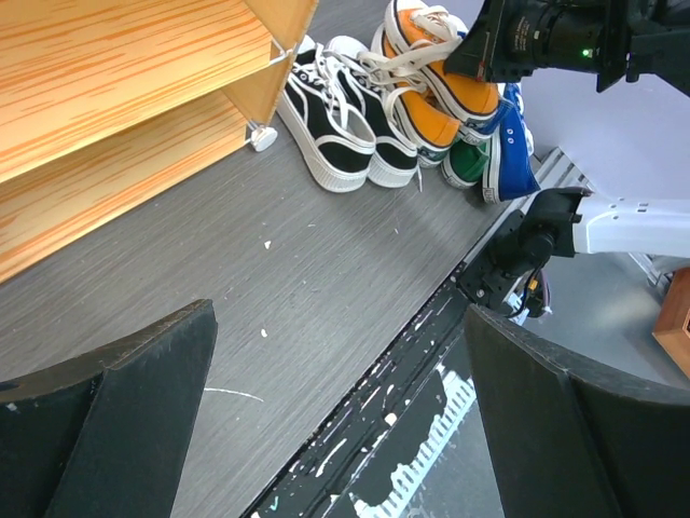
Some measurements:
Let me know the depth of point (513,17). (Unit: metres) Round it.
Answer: 0.42 metres.
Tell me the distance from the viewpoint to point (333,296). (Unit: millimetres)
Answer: 519 millimetres.
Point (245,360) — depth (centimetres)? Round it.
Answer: 45 centimetres.
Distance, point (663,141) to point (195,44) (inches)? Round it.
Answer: 29 inches.
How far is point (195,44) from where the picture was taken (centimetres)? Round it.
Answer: 37 centimetres.
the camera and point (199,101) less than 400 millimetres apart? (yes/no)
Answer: No.
